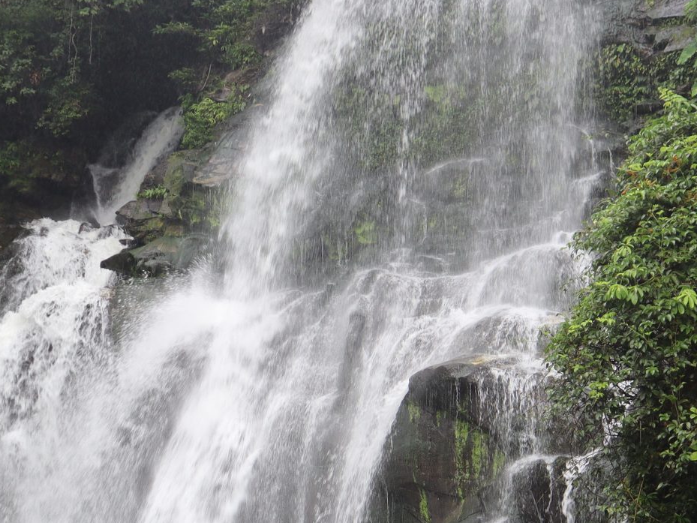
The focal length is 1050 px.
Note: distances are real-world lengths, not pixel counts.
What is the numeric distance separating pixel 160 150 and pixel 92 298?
211 inches

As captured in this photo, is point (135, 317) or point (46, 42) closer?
point (135, 317)

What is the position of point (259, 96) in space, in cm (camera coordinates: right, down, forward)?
(-159, -283, 1855)

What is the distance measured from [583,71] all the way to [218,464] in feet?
26.3

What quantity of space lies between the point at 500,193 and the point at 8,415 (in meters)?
7.82

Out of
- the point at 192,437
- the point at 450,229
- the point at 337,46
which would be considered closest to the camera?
the point at 192,437

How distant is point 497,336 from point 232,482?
3462 millimetres

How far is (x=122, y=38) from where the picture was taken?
20.7 metres

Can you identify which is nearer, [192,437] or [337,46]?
[192,437]

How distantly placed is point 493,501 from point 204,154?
9739 mm

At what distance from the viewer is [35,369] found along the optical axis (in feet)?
49.6

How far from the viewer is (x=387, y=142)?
16614mm

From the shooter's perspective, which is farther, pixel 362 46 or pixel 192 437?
pixel 362 46

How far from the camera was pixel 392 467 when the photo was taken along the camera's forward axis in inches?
414

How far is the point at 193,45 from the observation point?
2097 centimetres

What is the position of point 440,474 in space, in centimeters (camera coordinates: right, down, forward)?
(90, 212, 1028)

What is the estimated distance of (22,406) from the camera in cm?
1480

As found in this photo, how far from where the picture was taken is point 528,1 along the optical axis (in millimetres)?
17077

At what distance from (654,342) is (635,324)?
0.20m

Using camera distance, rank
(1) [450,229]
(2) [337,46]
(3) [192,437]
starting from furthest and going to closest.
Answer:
1. (2) [337,46]
2. (1) [450,229]
3. (3) [192,437]

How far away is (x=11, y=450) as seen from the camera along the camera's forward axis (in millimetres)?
14427

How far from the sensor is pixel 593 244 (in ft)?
29.5

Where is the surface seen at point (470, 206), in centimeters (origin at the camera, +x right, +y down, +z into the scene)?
(172, -75, 1547)
